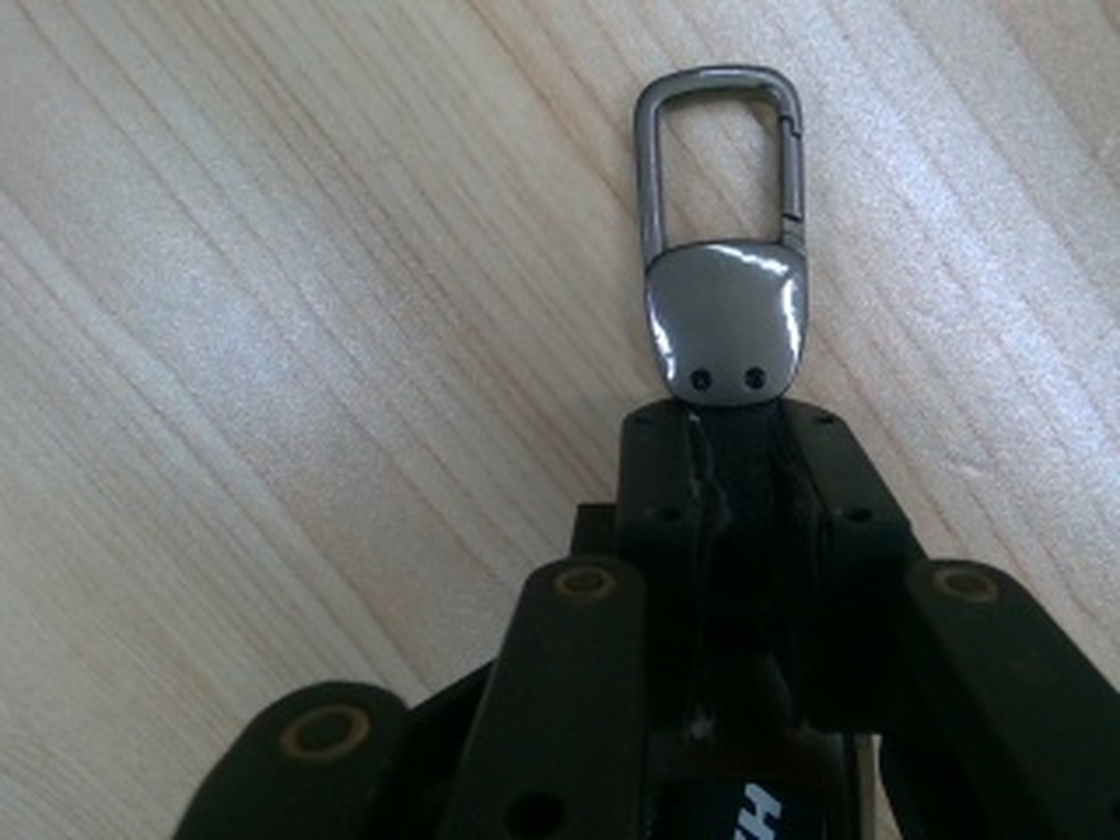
- Does the metal carabiner clip at 729,285 measure less than 0.8 cm from side to side?
- No.
- Give the true size of the metal carabiner clip at 729,285 along its longest axis.
- Roughly 3.8 cm.
